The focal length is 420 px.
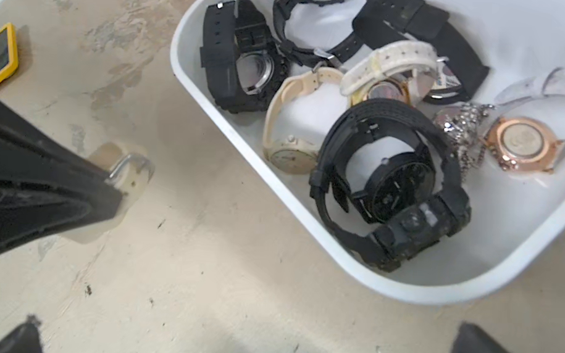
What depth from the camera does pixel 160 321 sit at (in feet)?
0.903

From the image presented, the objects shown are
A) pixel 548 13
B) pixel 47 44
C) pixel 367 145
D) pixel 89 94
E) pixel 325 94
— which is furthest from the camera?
pixel 47 44

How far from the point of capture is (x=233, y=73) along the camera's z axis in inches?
10.27

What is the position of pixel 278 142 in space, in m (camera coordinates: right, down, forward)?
(-0.003, -0.021, 0.263)

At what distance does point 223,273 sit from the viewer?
27.5 cm

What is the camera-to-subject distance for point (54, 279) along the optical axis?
12.38 inches

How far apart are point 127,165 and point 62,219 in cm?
3.6

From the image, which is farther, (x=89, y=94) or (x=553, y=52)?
(x=89, y=94)

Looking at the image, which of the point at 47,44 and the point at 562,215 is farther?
the point at 47,44

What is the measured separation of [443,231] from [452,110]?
88 millimetres

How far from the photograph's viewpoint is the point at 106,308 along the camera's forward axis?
0.291 meters

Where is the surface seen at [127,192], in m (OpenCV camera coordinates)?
(-0.071, 0.006, 0.187)

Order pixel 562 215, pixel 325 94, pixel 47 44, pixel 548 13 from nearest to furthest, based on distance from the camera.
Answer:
pixel 562 215 < pixel 548 13 < pixel 325 94 < pixel 47 44

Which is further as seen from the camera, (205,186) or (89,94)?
(89,94)

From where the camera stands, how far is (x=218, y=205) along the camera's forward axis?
0.972ft

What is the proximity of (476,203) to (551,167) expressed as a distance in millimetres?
40

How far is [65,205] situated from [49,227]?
0.011 m

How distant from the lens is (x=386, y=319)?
0.237 m

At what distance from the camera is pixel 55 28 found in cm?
46.2

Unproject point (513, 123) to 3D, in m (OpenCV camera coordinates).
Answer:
(0.126, -0.029, 0.239)

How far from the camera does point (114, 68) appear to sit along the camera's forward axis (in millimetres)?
396

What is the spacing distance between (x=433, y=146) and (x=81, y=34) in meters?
0.398

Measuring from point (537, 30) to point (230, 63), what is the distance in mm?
174
